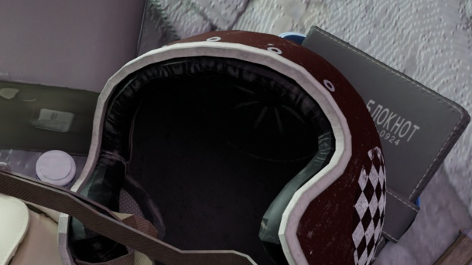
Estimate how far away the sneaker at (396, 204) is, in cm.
67.9
